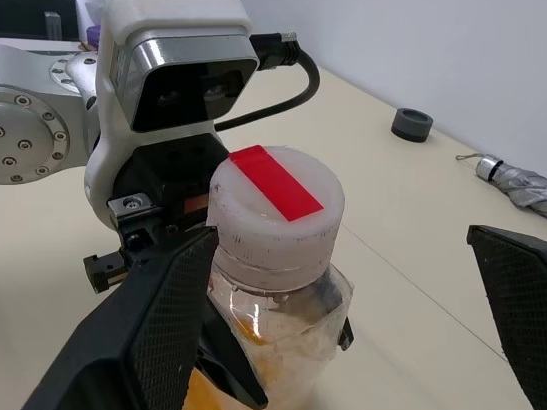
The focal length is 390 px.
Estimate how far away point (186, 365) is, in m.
0.079
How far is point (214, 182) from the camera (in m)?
0.124
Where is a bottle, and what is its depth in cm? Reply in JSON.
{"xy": [276, 201], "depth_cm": 11.9}
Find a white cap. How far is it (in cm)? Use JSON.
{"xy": [270, 253], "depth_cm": 11.4}
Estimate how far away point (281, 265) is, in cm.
11.7
